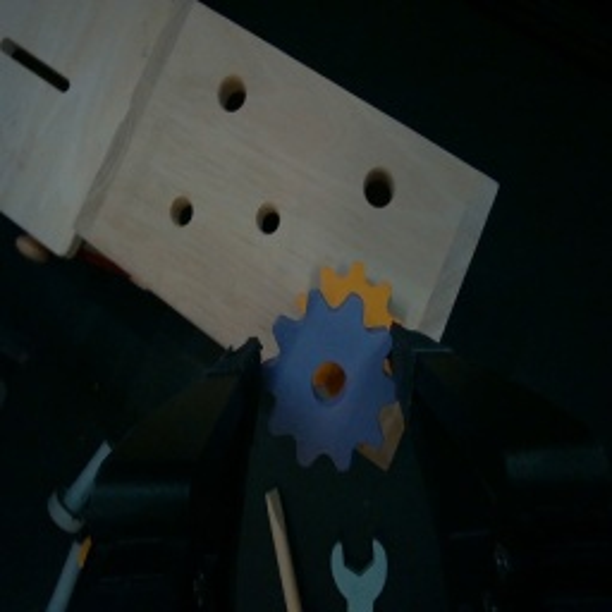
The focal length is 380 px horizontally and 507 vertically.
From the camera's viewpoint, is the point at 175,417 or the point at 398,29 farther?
the point at 398,29

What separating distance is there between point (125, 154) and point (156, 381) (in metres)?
0.167

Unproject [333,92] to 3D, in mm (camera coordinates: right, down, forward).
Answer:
(14, -87, 206)

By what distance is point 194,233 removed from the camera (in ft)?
0.688

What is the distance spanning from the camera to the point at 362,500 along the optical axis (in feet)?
0.994

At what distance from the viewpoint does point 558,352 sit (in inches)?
11.45

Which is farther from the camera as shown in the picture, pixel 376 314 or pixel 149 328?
pixel 149 328

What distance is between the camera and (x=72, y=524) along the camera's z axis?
0.305m

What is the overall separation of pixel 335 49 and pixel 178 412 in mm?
317

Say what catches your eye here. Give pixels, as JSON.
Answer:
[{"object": "purple gear", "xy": [333, 383]}]

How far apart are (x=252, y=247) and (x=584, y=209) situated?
271 mm

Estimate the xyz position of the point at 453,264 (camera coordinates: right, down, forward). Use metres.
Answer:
(0.074, -0.015, 0.191)

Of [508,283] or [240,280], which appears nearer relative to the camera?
[240,280]

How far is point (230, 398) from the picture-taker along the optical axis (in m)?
0.100

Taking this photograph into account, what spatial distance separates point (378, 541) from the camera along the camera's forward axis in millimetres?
298

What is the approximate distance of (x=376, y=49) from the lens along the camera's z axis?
1.091 ft

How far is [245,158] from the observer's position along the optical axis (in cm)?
20.9

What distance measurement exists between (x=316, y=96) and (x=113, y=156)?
12.3 cm
